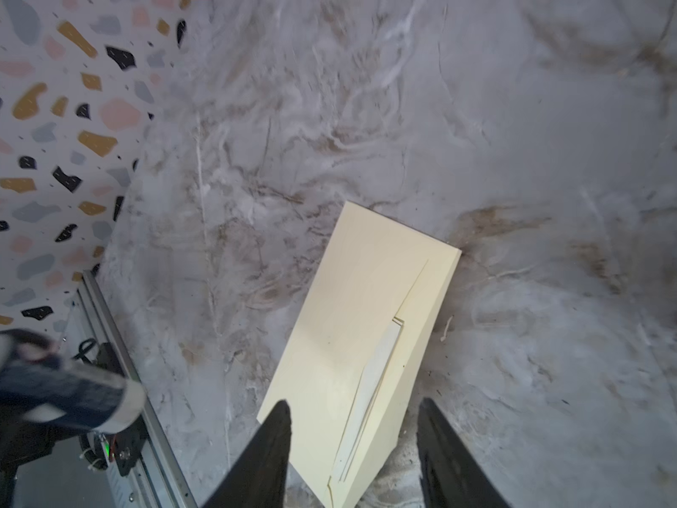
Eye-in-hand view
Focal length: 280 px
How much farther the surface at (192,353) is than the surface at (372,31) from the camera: 9 cm.
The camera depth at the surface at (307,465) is 25 cm.
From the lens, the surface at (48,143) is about 52 cm away.
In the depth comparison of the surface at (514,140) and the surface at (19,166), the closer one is the surface at (514,140).
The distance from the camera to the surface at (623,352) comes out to 15 cm.
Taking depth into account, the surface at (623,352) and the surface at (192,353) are 41 cm apart.
